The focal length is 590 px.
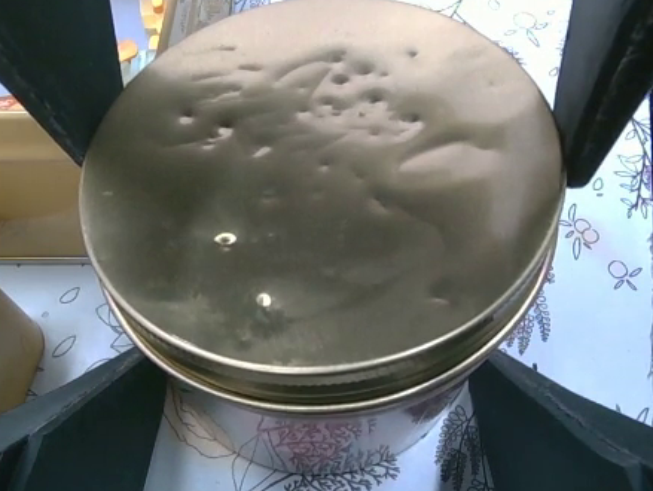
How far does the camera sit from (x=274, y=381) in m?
0.079

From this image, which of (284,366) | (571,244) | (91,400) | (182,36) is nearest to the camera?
(284,366)

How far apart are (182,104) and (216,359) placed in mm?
48

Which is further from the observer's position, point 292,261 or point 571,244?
point 571,244

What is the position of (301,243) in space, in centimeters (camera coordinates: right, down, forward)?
(-0.4, 0.0, 8.8)

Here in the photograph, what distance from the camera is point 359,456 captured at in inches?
4.75

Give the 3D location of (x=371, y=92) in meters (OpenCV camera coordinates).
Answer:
(0.008, -0.026, 0.103)

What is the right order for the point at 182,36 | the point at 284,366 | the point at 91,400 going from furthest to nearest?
the point at 182,36 → the point at 91,400 → the point at 284,366

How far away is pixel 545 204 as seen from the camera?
0.294 feet

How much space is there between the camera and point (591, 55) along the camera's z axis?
0.085m

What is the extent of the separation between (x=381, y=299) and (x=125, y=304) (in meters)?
0.037

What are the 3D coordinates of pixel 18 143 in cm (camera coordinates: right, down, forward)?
(-6.6, -2.2, 12.6)

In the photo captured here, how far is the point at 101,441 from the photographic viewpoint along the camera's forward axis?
105 millimetres

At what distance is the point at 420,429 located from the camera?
0.411ft

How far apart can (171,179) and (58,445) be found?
0.150 feet

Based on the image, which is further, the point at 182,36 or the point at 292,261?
the point at 182,36

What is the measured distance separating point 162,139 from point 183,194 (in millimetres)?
13

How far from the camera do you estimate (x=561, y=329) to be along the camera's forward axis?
15.8 centimetres

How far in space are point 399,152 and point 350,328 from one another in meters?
0.032

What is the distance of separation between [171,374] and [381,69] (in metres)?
0.064

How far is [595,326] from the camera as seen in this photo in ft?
0.521

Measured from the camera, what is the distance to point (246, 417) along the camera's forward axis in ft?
0.307

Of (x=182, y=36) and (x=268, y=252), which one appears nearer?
(x=268, y=252)
